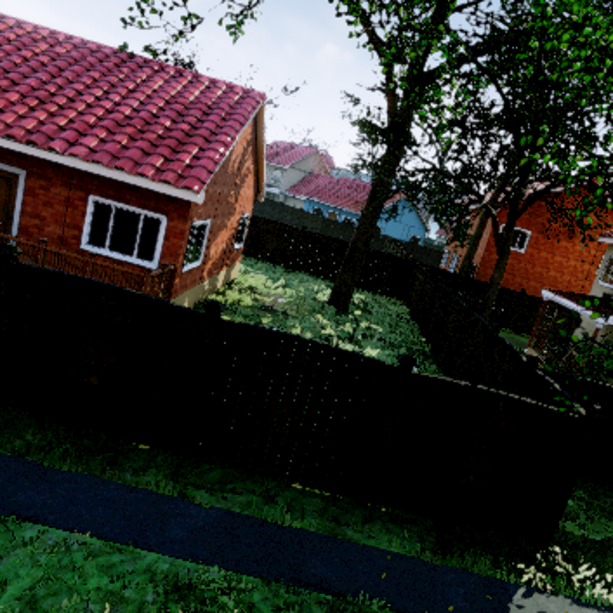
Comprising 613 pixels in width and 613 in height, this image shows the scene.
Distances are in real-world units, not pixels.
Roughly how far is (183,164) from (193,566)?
10.4 meters

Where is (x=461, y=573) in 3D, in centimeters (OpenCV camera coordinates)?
(227, 391, 777)

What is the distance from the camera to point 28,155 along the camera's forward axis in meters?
14.7

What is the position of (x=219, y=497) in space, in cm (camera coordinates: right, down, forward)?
(-125, 282, 815)

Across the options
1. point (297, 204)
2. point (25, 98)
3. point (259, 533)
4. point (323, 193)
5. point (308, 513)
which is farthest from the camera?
point (297, 204)

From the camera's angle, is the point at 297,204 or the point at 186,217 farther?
the point at 297,204

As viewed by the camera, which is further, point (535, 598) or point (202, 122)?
point (202, 122)

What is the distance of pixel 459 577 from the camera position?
7678 mm

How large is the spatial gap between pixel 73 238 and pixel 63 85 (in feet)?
15.0

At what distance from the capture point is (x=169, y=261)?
14.9m

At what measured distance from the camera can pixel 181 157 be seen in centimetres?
1465

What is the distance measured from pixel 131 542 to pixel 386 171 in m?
16.9

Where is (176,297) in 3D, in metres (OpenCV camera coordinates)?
(-3.51, -0.20, 15.61)

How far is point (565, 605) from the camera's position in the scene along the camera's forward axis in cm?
761

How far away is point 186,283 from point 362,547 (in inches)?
408

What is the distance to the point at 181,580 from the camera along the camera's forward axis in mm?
6362

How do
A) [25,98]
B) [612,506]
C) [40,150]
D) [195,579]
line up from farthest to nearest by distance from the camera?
[25,98] → [40,150] → [612,506] → [195,579]

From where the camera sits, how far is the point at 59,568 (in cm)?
622

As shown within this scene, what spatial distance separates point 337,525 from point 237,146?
13.1 metres

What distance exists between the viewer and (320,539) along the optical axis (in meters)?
7.80

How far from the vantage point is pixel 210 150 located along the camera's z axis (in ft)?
50.1

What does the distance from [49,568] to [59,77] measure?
14382 mm

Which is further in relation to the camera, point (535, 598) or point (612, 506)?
point (612, 506)
